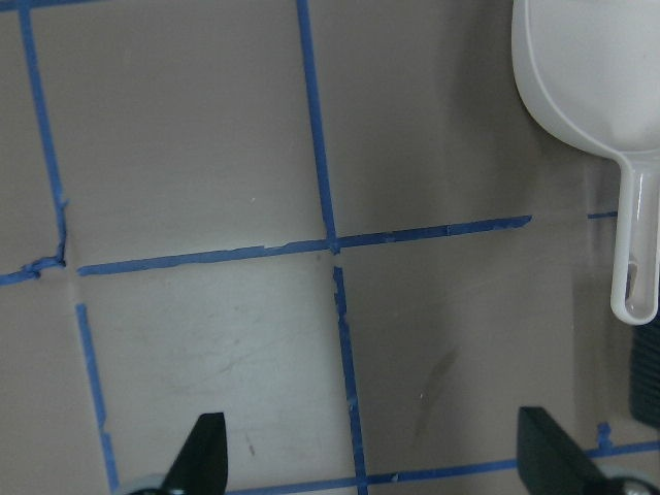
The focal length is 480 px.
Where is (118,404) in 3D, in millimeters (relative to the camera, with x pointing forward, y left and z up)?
(455, 205, -148)

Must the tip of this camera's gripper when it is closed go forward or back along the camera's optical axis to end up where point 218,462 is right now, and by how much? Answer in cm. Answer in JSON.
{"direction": "back", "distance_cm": 2.6}

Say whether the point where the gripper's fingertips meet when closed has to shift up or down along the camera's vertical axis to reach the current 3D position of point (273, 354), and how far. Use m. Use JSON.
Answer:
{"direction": "down", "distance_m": 0.042}

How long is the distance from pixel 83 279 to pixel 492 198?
384 mm

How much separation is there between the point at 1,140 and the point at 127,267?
157mm

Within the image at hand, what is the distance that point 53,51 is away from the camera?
418mm

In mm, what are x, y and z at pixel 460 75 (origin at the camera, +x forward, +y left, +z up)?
(427, -114, 155)

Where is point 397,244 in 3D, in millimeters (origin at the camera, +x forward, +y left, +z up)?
(442, -60, 4)

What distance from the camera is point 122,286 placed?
0.442 metres

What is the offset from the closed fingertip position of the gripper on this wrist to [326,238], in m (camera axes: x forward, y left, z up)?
(0.280, 0.018, 0.067)

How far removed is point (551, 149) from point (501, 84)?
0.244ft

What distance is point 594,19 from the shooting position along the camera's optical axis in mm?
421

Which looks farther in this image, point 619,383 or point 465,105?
point 619,383

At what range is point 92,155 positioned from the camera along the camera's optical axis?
429 millimetres

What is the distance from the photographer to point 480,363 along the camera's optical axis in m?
0.456

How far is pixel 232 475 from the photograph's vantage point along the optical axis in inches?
18.34

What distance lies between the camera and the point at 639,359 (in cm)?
45.8

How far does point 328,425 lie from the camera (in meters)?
0.461

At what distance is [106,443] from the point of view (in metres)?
0.460

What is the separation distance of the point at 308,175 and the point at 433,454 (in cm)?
29.4

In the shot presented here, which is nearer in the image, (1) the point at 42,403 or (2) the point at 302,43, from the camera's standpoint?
(2) the point at 302,43

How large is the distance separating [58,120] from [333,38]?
255 mm

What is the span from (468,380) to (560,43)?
0.318 meters

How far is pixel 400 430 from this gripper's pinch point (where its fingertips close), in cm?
32.9

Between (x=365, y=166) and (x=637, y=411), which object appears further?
(x=637, y=411)
